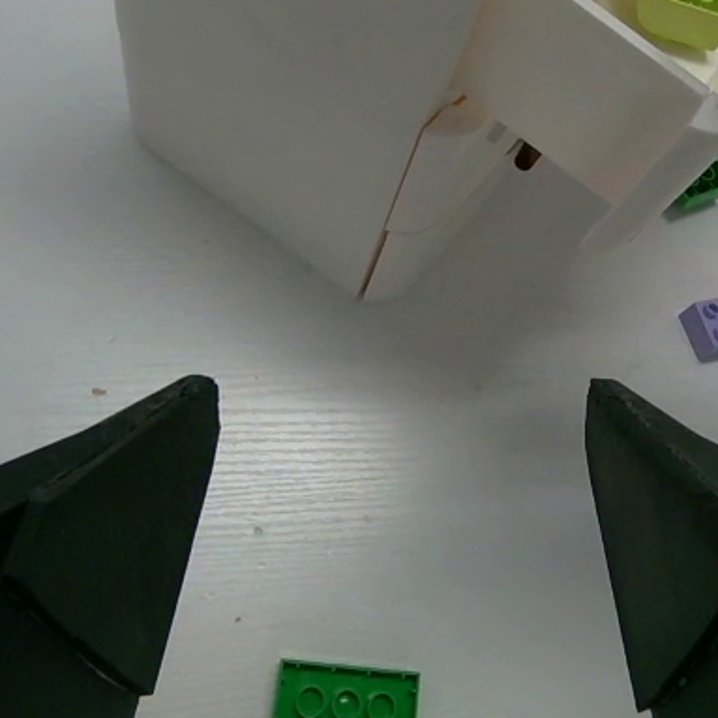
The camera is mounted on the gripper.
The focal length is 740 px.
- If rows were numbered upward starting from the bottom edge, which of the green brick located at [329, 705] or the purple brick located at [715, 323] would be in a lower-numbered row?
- the green brick
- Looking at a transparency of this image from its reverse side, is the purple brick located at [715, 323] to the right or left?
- left
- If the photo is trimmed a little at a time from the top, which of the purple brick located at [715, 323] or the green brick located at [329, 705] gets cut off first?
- the purple brick
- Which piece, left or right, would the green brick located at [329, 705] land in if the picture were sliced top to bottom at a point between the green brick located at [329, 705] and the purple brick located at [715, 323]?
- left
